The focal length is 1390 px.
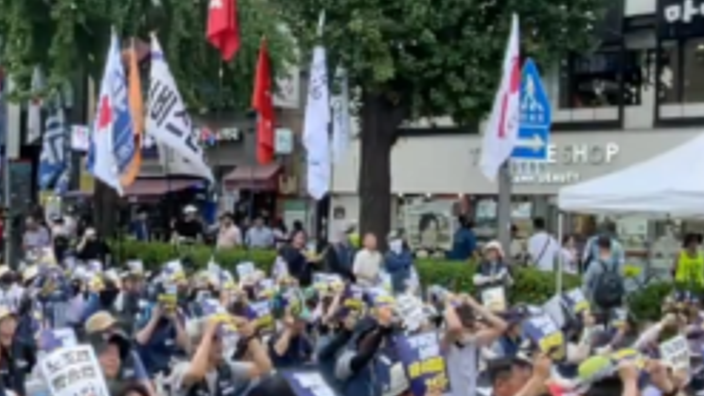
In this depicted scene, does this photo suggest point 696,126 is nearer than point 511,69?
No

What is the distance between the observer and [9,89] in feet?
101

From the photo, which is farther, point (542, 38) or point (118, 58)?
point (542, 38)

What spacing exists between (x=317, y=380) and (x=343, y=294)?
6986 mm

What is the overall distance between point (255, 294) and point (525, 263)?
34.4 feet

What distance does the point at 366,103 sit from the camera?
24.0 metres

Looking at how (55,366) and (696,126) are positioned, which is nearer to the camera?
(55,366)

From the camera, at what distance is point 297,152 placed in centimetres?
3938

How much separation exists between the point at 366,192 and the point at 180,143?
22.0 ft

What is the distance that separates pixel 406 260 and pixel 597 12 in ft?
22.1

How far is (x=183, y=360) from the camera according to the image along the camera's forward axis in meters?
12.5

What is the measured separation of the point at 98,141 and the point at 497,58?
692 centimetres

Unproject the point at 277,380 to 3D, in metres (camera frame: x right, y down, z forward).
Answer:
(-0.36, 0.88, 6.68)

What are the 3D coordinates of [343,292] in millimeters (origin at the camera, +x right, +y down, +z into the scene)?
(-74, 847, 12465)

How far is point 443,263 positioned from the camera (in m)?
22.7

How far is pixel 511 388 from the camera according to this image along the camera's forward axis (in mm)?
7233

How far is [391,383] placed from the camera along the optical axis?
25.7ft

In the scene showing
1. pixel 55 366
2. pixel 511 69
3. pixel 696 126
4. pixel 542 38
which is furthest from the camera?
pixel 696 126

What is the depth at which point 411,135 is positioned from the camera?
1348 inches

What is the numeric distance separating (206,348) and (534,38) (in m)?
15.0

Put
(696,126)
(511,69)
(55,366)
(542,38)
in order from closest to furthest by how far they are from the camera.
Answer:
(55,366) < (511,69) < (542,38) < (696,126)

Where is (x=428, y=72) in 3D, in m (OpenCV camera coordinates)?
(1.24, -2.01, 22.30)

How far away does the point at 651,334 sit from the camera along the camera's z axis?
10.2 m
